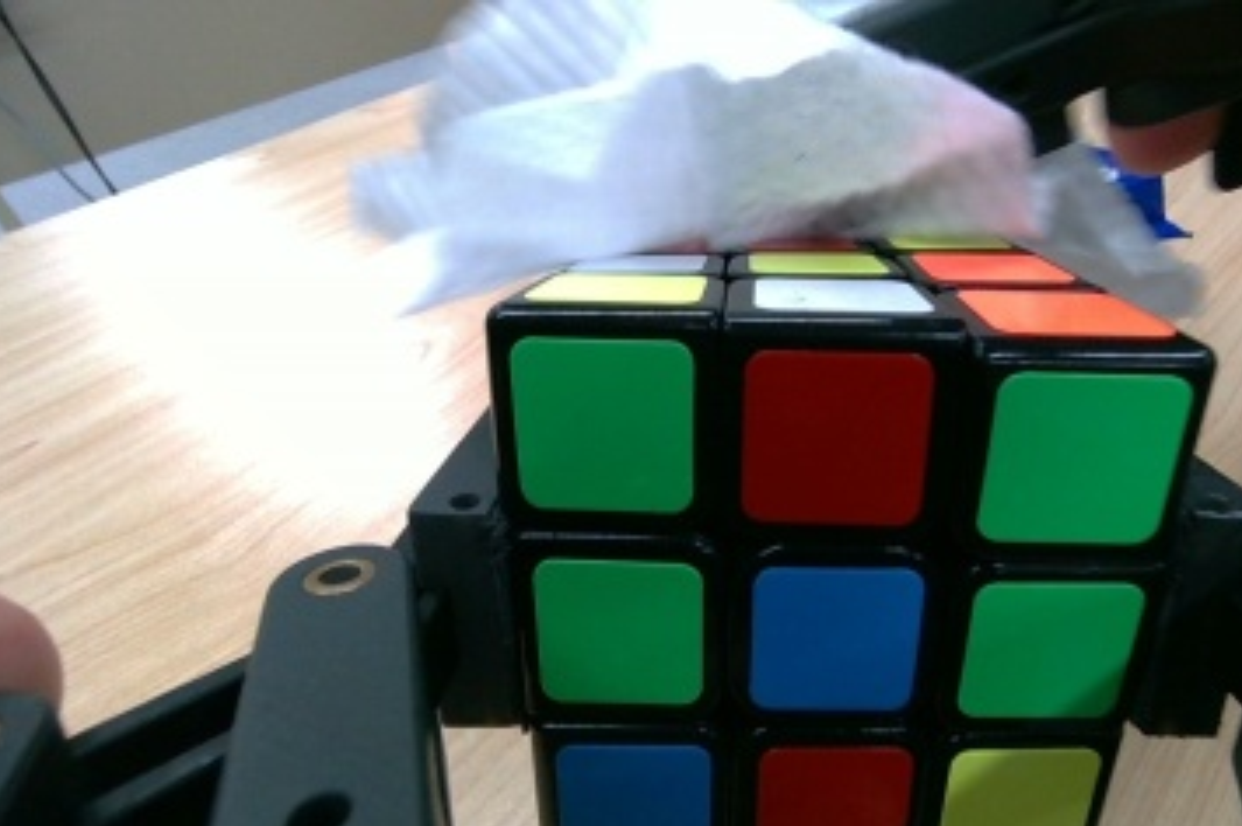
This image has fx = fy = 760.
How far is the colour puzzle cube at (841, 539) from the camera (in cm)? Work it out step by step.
Real span ≈ 5.9 cm
Opposite edges: (512, 539), (1166, 539)
Span in the image = 1166 - 512 = 654 px
Depth = focal length × real span / span in the image = 760 × 5.9 / 654 = 6.9 cm
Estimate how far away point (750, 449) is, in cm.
6.6
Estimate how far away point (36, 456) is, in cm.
24.9
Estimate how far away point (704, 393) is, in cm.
6.5
